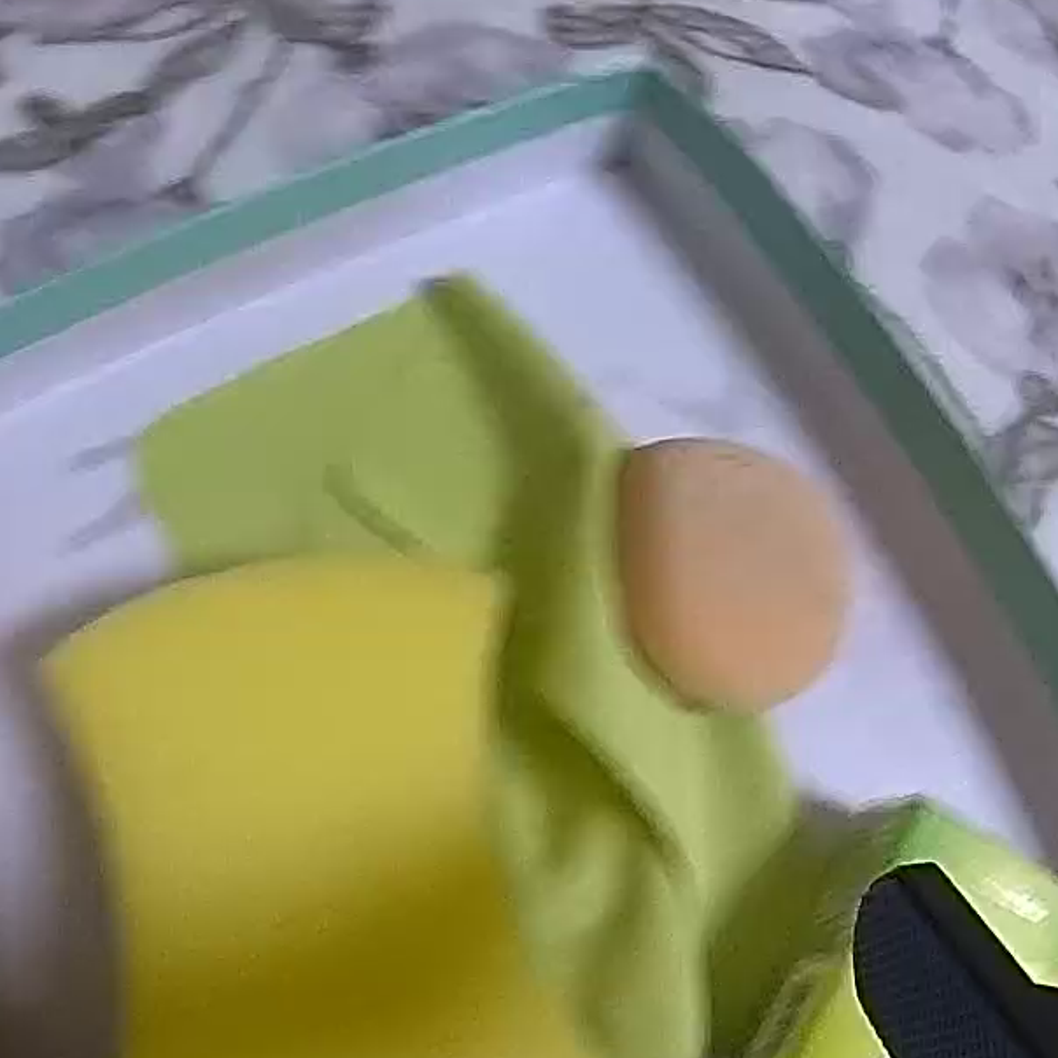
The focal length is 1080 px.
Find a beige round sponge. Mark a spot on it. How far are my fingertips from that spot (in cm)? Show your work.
Where the fingertips would meet: pixel (405, 845), depth ≈ 12.9 cm
Beige round sponge: pixel (731, 570), depth ≈ 17.8 cm
Forward = object depth - fingertip depth = 17.8 - 12.9 = 4.9 cm
Right of the fingertips ≈ 5.6 cm
Down from the fingertips ≈ -3.3 cm
Distance = √(forward² + right² + down²) = √(4.9² + 5.6² + (-3.3)²) = 8.1 cm
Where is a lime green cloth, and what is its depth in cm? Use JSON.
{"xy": [556, 719], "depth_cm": 17.9}
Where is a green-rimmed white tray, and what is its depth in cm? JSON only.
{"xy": [822, 277], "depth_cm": 20.0}
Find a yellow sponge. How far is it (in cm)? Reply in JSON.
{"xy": [310, 859], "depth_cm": 15.5}
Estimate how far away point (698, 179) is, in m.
0.222
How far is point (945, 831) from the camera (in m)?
0.158
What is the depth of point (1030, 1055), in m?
0.070
